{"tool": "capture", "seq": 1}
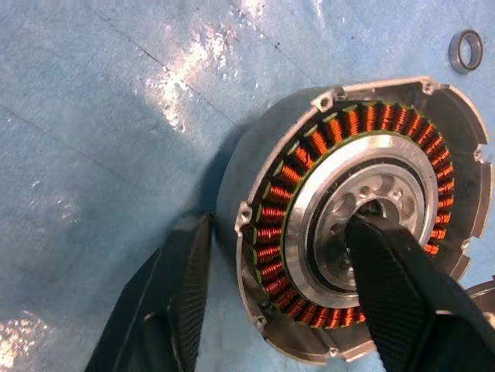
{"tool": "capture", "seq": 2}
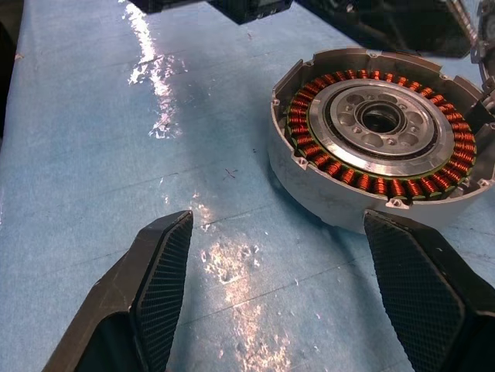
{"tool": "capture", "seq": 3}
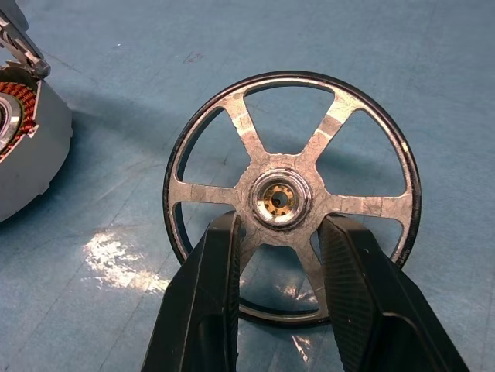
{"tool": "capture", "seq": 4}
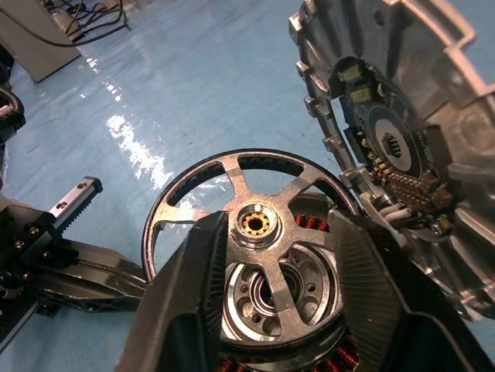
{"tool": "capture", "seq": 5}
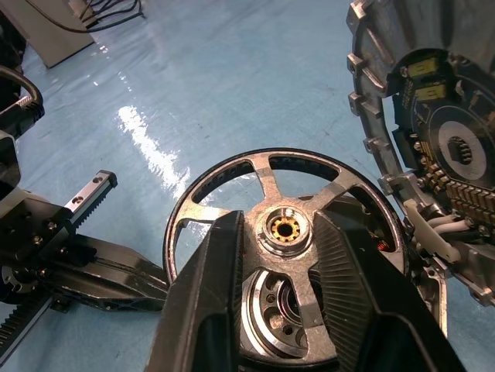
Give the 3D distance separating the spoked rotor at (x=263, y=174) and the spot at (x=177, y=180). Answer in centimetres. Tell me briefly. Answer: Roughly 14.4 centimeters.
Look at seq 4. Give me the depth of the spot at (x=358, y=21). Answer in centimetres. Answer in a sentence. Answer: The depth is 6.5 centimeters.
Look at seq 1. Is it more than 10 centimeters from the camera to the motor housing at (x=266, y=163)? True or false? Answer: false
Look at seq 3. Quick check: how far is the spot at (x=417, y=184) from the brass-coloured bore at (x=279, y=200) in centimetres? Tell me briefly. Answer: 4.2 centimeters or so.
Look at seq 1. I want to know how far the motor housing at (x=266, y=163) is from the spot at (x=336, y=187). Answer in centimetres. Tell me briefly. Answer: 2.5 centimeters or so.
